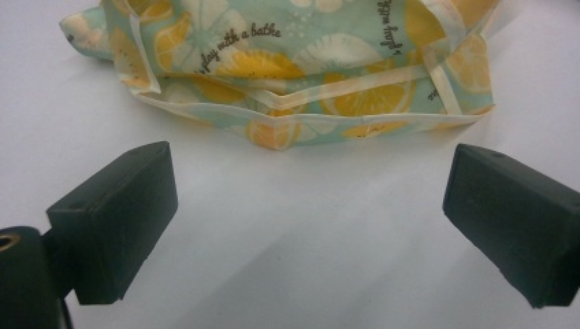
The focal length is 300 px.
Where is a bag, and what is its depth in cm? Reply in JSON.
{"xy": [294, 71], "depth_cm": 13.5}
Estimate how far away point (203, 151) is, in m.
0.15
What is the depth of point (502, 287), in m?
0.11
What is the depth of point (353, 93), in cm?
15.0
